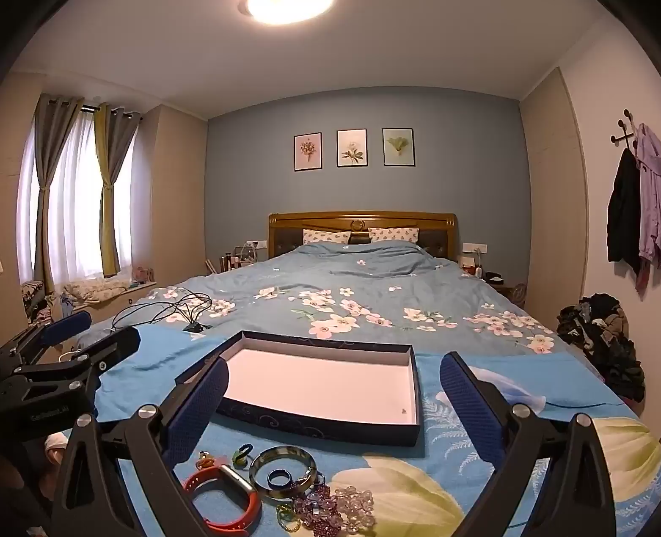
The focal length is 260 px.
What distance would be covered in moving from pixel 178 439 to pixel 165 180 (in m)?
2.950

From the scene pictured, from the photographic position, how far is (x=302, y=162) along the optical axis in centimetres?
250.9

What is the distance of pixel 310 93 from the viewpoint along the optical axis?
93.54 inches

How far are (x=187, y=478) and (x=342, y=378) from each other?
0.250 m

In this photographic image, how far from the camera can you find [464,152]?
2100 millimetres

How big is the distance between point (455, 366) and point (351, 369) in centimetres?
30.4

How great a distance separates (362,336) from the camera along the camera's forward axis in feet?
2.099

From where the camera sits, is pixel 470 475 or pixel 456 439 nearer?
pixel 470 475

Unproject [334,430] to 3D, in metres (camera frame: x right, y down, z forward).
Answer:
(0.003, 0.161, 0.223)

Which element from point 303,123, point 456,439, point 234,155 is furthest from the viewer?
point 234,155

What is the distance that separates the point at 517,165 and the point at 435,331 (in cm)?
236.0

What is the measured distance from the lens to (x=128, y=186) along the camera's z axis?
2.109 metres

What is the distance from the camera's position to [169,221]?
2.386 meters

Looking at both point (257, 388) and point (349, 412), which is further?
point (257, 388)

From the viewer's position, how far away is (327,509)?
141mm

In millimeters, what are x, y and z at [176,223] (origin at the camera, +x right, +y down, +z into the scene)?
(-1691, -523, 2474)

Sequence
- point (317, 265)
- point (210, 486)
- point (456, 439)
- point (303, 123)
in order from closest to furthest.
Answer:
point (210, 486)
point (456, 439)
point (317, 265)
point (303, 123)

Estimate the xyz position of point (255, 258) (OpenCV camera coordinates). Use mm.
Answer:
(-809, -110, 2728)

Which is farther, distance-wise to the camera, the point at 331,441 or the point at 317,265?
the point at 317,265

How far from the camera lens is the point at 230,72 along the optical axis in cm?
177.0

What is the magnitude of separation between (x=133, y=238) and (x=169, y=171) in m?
0.827

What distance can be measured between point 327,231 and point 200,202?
5.457 feet

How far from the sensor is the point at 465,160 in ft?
6.925
